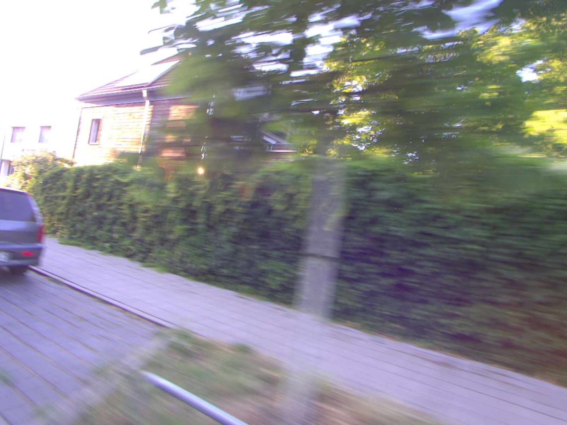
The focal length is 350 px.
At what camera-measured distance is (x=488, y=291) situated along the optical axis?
479 centimetres

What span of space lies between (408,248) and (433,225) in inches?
19.5

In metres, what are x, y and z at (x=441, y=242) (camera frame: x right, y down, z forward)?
(2.30, 0.42, 5.02)

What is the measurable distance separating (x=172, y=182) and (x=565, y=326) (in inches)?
195

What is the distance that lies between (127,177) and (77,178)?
220 cm

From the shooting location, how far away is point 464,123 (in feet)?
7.25

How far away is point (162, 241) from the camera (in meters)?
8.45

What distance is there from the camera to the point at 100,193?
9950 millimetres

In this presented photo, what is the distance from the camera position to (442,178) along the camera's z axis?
2052mm

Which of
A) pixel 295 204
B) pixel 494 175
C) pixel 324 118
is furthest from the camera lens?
pixel 295 204

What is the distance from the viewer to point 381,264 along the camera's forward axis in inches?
225

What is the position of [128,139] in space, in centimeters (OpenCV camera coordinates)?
(-667, -303, 1531)

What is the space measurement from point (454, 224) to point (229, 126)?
3674 mm

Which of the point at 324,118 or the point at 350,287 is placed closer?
the point at 324,118

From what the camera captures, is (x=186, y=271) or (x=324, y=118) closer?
(x=324, y=118)

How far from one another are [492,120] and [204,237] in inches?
257

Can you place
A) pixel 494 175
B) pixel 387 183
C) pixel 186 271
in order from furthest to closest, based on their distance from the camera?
pixel 186 271 > pixel 387 183 > pixel 494 175

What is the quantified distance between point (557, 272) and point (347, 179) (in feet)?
9.85

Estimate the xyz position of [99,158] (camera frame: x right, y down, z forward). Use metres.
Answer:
(-8.48, -2.38, 16.32)

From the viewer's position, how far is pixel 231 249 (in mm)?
7145

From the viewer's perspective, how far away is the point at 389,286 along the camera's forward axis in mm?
5544

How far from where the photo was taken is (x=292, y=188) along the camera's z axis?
6281 mm
